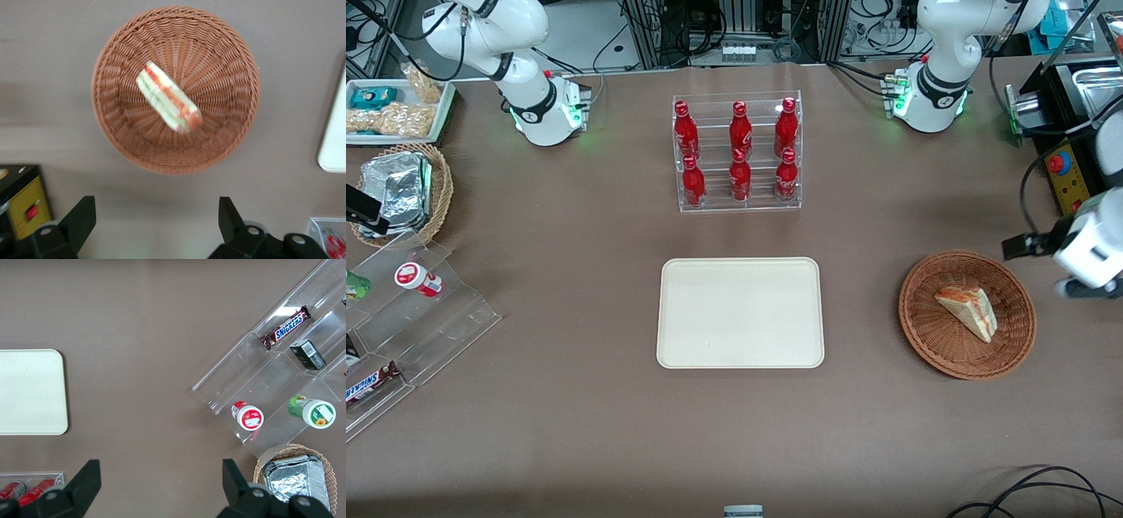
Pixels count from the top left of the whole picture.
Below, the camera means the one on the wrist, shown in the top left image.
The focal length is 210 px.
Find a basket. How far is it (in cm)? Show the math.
Position in the image: (227, 65)
Endpoints: (116, 149), (234, 31)
Size in pixels = sqrt((234 - 116)**2 + (149 - 31)**2) = 167 px
Real size ~ 29.1 cm
Depth = focal length * real size / size in pixels = 210 * 29.1 / 167 = 36.6 cm
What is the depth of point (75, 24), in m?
0.378
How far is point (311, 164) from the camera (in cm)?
46.3
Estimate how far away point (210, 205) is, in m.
0.507
